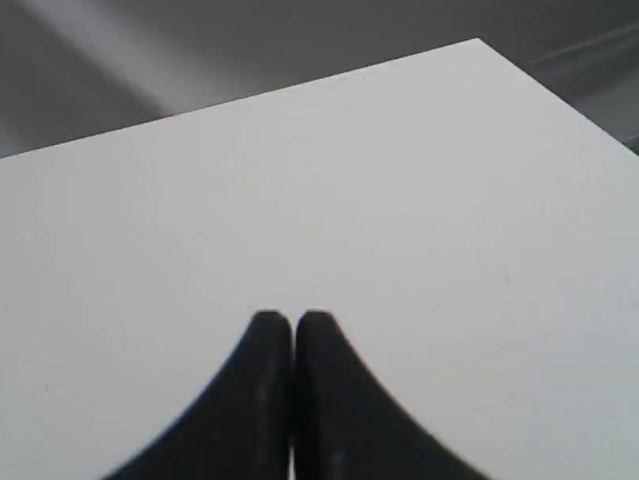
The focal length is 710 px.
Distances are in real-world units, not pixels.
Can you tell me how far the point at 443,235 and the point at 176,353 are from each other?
17.8 centimetres

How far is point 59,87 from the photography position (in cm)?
98.8

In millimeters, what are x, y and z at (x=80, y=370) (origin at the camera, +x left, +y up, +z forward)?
(132, -72, 393)

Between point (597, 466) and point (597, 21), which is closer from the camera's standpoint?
point (597, 466)

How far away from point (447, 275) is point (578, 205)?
10.1 centimetres

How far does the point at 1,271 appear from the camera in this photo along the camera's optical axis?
0.483 m

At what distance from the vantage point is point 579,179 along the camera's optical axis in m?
0.471

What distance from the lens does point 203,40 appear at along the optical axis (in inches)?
40.29

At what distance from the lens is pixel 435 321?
1.273ft

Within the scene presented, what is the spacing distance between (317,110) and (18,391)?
0.347 meters

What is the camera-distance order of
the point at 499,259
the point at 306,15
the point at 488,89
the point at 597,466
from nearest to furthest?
the point at 597,466
the point at 499,259
the point at 488,89
the point at 306,15

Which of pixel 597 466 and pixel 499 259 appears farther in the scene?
pixel 499 259

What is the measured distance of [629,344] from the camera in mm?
356

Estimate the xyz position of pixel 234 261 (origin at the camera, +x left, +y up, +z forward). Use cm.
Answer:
(5.5, -1.4, 45.8)

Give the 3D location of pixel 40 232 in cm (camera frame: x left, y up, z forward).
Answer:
(20.7, 0.5, 52.1)

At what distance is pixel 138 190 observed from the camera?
0.554m

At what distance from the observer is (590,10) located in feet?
3.996

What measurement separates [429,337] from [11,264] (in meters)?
0.296

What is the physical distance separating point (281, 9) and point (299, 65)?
3.61 inches

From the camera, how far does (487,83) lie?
604 millimetres

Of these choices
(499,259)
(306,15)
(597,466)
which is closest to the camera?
(597,466)

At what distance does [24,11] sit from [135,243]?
1.924 ft
